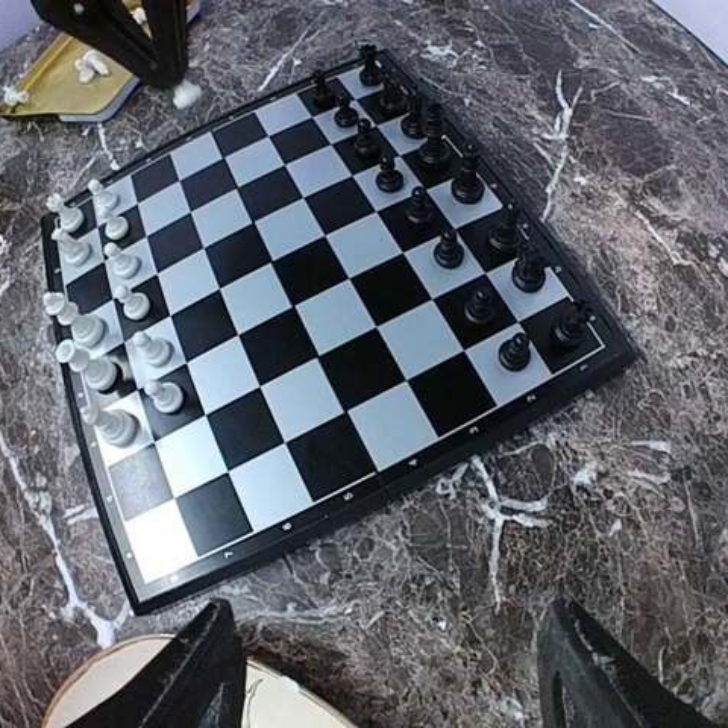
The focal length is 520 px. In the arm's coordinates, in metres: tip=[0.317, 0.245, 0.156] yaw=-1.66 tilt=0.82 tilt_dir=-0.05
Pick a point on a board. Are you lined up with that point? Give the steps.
Board: at (331, 364)
Going straight down, the gripper lands at: (406, 588)
Gap right in the image ≈ -0.035 m
Gap up in the image ≈ 0.106 m
Image right, in the arm's axes = (cos(yaw), sin(yaw)) = (cos(-1.66), sin(-1.66)) = (-0.089, -0.996)
Image up, in the arm's axes = (-sin(yaw), cos(yaw)) = (0.996, -0.089)
Move = gap right × image right + gap up × image up = -0.035 × (-0.089, -0.996) + 0.106 × (0.996, -0.089) = (0.109, 0.025) m
New position = tip + move = (0.317, 0.245) + (0.109, 0.025) = (0.426, 0.270) m
Length of the move = √(0.109² + 0.025²) = 0.112 m
Lined up (within 0.02 m)? 0.112 ≥ 0.02, so no
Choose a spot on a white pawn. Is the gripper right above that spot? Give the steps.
White pawn: at (116, 425)
Going straight down, the gripper lands at: (406, 588)
Gap right in the image ≈ -0.144 m
Gap up in the image ≈ 0.073 m
Image right, in the arm's axes = (cos(yaw), sin(yaw)) = (cos(-1.66), sin(-1.66)) = (-0.089, -0.996)
Image up, in the arm's axes = (-sin(yaw), cos(yaw)) = (0.996, -0.089)
Move = gap right × image right + gap up × image up = -0.144 × (-0.089, -0.996) + 0.073 × (0.996, -0.089) = (0.086, 0.137) m
New position = tip + move = (0.317, 0.245) + (0.086, 0.137) = (0.403, 0.382) m
Length of the move = √(0.086² + 0.137²) = 0.162 m
Lined up (within 0.02 m)? 0.162 ≥ 0.02, so no
